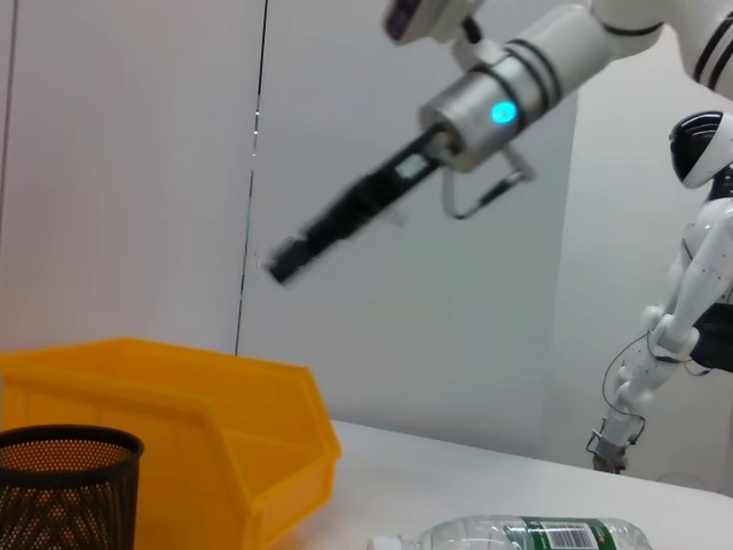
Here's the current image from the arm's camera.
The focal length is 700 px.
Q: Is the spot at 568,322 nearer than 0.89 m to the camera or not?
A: Nope.
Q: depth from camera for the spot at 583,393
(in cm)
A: 210.3 cm.
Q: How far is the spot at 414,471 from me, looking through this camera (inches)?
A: 27.3 in.
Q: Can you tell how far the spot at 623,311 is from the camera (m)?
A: 2.069 m.
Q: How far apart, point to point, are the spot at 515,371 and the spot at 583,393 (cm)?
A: 138.1 cm.
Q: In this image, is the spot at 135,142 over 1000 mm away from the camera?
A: Nope.
